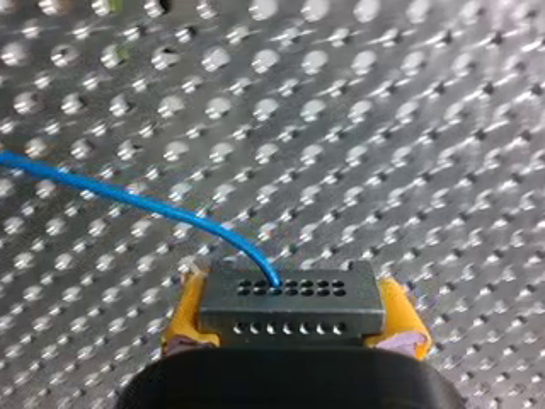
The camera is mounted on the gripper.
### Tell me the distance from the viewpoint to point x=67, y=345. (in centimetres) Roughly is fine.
~27 cm

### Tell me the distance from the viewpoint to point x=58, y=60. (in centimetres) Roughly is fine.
~21 cm

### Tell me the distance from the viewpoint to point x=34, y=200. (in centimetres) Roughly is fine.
~23 cm

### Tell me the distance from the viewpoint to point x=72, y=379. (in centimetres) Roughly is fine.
~28 cm

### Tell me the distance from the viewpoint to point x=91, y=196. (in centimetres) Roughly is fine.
~23 cm

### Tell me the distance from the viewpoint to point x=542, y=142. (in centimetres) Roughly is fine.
~21 cm

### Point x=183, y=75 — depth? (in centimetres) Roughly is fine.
~21 cm

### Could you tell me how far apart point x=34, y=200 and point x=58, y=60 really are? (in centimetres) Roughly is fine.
~6 cm

